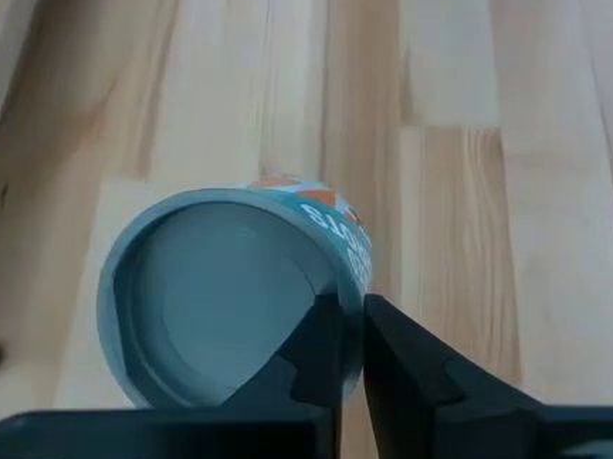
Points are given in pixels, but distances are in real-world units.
How far is point (136,121) away from point (471,378)?
=> 19.1 cm.
How much distance separates the camera from point (595,30)?
=> 21.1 cm.
Estimate the camera's range to point (254,221).
=> 11.0 cm.
How far from the camera would you say point (471,378) is?
=> 6.6 cm.
Which one is closer to the lens, point (608,303) or point (136,121), in this image?
=> Point (608,303).
What's the z-distance of point (434,330) from the camera?
=> 17.1 cm.
